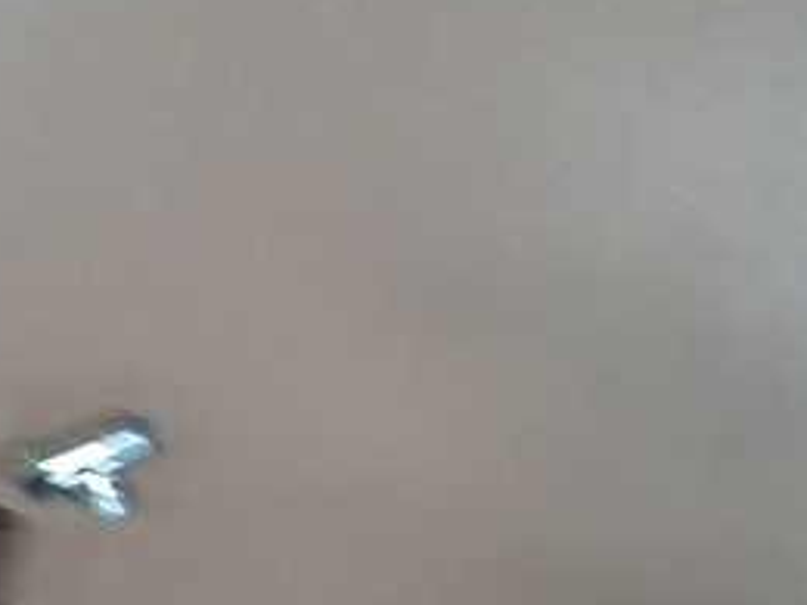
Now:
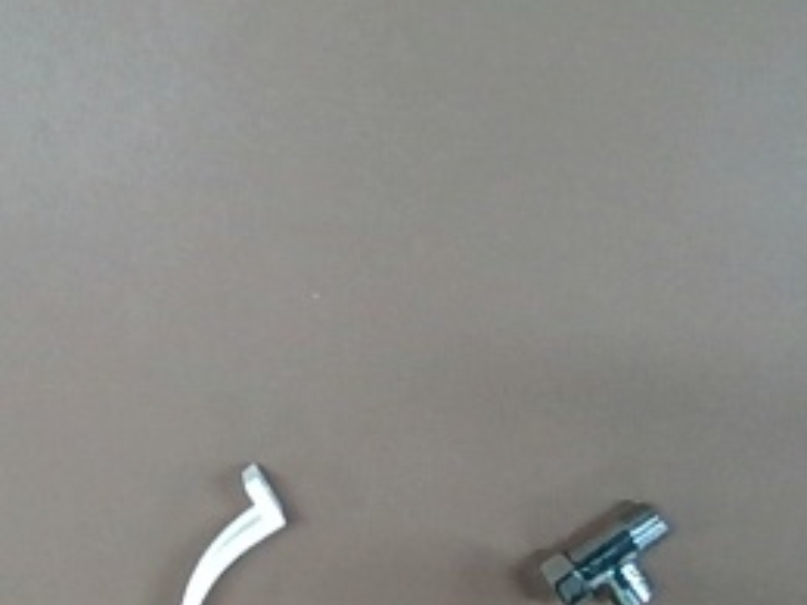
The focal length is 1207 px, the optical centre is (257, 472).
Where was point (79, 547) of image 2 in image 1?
out of view
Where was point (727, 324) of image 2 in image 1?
[256, 255]
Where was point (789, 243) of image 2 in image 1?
[333, 188]
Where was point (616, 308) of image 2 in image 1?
[145, 210]
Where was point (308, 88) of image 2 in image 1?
out of view
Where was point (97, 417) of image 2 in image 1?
out of view
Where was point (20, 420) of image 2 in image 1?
out of view
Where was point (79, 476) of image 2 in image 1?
out of view
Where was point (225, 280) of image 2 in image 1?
out of view
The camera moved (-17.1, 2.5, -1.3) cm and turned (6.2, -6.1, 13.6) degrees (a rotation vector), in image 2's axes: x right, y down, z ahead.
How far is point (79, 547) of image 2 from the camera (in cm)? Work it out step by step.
Same point in image 1: out of view, so can't triangulate
Estimated depth ≈ 57.0 cm
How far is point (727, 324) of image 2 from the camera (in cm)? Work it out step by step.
Same point in image 1: (256, 255)
Lens distortion: small
Without the rotation = (256, 255) rotated by (-6.2, 6.1, -13.6) degrees = (348, 377)
Parallax in x = 348 − 727 = -379 px
Pixels from centre = 348 − 257 = 91 px
Depth = (focal length × move right − pixels from centre × move ahead) / parallax = (1207 × (-17.1) − 91 × (-1.3)) / (-379) = (-20639.7 − (-118.3)) / (-379) = -20521.4 / (-379) = 54.1 cm
